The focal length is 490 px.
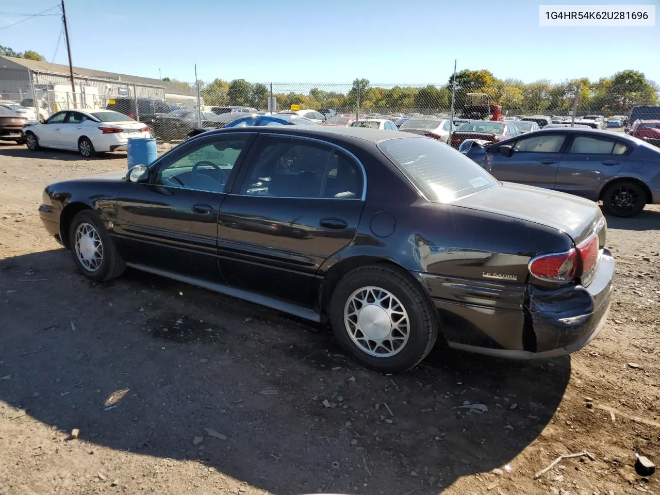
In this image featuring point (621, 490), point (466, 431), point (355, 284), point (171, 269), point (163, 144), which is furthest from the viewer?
point (163, 144)

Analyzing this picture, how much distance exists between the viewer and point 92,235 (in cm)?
474

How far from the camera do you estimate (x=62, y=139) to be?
15.8m

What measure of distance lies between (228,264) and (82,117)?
45.7ft

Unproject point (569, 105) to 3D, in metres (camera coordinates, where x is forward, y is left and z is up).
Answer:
(23.45, -11.46, 6.77)

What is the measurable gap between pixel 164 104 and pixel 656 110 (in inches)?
974

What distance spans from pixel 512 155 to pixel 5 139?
59.9ft

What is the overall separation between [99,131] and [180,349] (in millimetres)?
13334

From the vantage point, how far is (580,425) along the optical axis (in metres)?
2.87

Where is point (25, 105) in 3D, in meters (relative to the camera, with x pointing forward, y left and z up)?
(25.25, 15.69, 7.29)

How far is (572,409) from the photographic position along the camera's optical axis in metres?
3.03

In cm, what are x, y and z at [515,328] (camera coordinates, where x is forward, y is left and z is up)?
(286, -108, -47)

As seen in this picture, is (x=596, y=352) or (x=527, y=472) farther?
(x=596, y=352)

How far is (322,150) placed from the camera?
3611mm

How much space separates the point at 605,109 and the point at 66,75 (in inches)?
1695

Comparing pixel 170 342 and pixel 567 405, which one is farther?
pixel 170 342

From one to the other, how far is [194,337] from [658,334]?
3.73m

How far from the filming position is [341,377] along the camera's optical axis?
3.31 m

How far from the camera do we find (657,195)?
27.0ft

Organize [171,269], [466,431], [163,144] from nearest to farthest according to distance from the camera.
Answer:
[466,431] < [171,269] < [163,144]

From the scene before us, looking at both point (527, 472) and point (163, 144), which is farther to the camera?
point (163, 144)

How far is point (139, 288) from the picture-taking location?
4.72m

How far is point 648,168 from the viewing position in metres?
8.22
